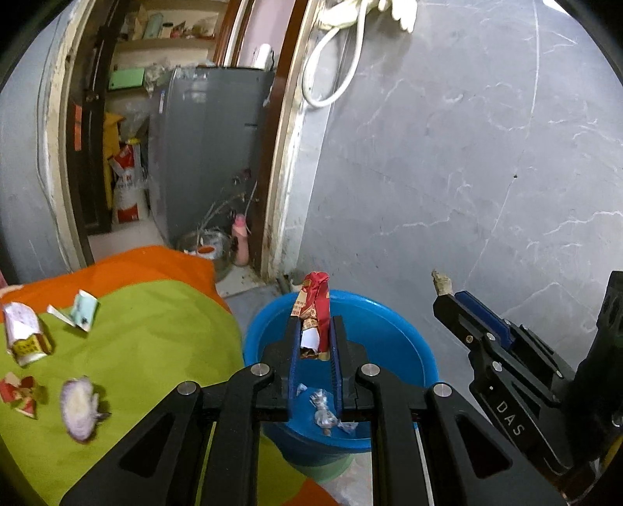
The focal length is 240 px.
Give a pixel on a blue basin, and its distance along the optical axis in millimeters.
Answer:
(393,335), 369 millimeters

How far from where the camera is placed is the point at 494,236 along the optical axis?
16.33 inches

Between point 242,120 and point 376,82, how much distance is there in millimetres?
611

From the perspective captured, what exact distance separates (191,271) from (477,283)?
574 mm

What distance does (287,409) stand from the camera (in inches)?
2.49

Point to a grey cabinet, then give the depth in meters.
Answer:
(210, 148), 0.860 meters

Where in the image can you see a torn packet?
(25, 337)

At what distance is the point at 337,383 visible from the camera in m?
0.075

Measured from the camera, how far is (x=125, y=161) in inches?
38.13

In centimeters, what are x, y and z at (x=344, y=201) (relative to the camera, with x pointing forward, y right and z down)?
(74.4, 10.0, -19.7)

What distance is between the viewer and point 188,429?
1.91 inches

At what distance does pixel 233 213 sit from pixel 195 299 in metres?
0.902

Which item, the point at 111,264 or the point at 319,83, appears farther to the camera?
the point at 319,83

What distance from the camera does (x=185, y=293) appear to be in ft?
0.666

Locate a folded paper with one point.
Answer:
[80,311]

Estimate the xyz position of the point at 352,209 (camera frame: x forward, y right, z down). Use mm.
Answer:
(727, 122, -165)

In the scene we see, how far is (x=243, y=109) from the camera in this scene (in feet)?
2.774

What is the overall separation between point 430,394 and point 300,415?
0.464 meters

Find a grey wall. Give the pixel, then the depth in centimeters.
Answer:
[467,175], 43.1 centimeters

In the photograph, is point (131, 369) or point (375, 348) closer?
point (131, 369)

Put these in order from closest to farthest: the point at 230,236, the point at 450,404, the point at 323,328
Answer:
the point at 450,404
the point at 323,328
the point at 230,236

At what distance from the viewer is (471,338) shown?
0.110 metres
